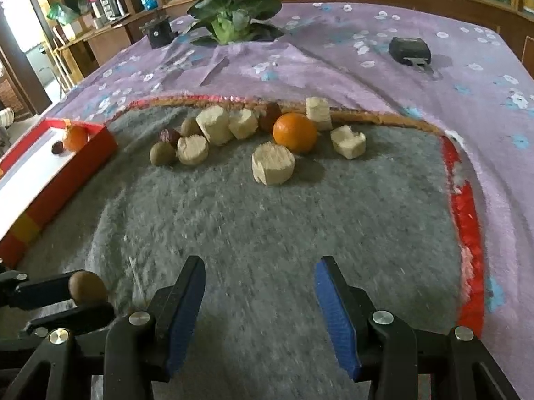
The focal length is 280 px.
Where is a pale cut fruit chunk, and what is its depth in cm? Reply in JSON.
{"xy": [272, 159], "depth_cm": 20.1}
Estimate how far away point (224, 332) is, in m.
0.14
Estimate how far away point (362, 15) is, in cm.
45.0
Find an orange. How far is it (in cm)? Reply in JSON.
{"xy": [295, 132], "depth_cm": 20.0}
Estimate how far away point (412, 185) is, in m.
0.17
